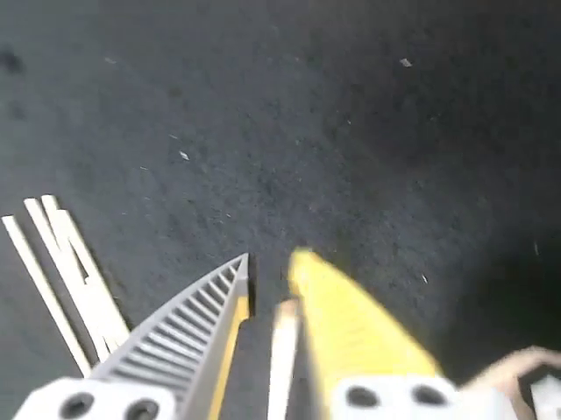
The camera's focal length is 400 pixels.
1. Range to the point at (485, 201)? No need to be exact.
0.18 metres
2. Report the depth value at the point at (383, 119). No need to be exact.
0.19 metres
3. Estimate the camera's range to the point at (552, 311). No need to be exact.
0.17 metres
